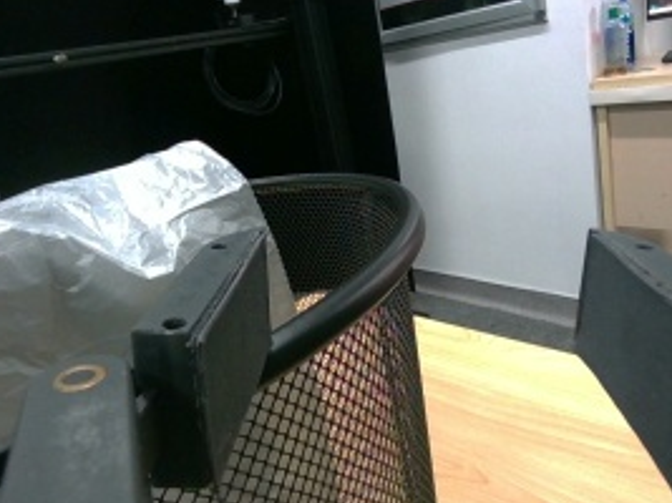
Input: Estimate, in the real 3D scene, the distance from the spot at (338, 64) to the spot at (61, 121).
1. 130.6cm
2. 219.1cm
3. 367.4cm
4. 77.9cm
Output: 4
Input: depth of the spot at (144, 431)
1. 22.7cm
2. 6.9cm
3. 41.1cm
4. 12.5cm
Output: 2
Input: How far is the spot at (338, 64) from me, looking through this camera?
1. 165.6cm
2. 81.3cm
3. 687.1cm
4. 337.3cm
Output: 1
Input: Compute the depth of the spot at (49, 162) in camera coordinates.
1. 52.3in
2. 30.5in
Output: 1
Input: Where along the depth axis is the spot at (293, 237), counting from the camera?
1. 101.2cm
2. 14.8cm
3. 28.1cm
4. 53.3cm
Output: 3
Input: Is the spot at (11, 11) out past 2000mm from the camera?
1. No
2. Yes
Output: 1
